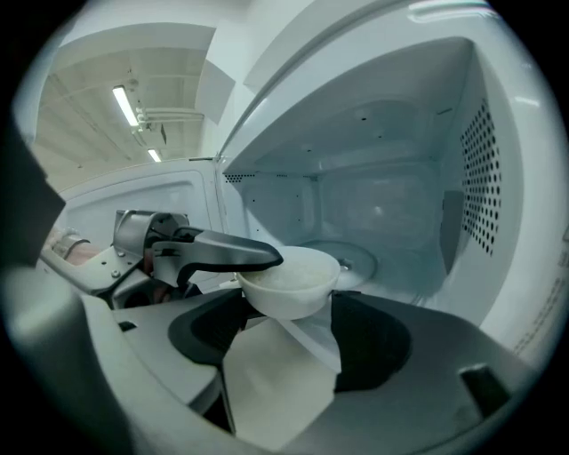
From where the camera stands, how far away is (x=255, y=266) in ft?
0.341

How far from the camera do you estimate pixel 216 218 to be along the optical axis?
21.7cm

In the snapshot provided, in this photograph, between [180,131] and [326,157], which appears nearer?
[326,157]

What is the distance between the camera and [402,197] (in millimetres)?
203

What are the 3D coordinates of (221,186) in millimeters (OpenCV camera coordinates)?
(-109, -68, 212)

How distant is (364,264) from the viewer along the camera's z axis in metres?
0.200

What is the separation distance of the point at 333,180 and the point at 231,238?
29.5cm

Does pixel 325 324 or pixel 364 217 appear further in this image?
pixel 364 217

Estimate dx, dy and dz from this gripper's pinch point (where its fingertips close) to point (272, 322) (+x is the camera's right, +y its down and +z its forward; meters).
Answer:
(-0.011, 0.080, 0.057)

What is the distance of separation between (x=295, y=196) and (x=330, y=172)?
0.105 meters

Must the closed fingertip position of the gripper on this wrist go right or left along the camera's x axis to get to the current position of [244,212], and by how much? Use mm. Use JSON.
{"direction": "left", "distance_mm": 70}

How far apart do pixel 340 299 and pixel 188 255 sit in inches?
4.47

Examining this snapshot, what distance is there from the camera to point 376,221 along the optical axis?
253 mm

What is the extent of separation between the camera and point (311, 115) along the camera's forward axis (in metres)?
0.072

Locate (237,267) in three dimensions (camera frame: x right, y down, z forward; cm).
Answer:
(-3.7, 3.2, 9.9)

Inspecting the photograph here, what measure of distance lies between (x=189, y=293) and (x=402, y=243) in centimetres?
33.2

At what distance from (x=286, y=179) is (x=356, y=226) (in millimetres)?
194

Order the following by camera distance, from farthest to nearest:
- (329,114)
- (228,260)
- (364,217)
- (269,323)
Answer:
(364,217) → (269,323) → (228,260) → (329,114)

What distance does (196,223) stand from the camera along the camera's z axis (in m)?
0.203

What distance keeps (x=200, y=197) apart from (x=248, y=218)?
9.6 centimetres

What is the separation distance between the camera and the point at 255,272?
111mm

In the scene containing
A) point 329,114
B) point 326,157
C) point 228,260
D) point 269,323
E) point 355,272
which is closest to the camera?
point 329,114

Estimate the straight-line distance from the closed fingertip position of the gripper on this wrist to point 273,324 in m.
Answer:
0.097

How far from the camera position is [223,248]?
0.096 metres

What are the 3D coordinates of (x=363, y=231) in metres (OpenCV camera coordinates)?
(0.175, 0.012, 0.281)

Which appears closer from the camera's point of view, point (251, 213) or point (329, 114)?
point (329, 114)

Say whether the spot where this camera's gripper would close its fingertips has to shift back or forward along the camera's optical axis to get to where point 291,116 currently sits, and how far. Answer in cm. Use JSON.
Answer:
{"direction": "back", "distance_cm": 3.3}
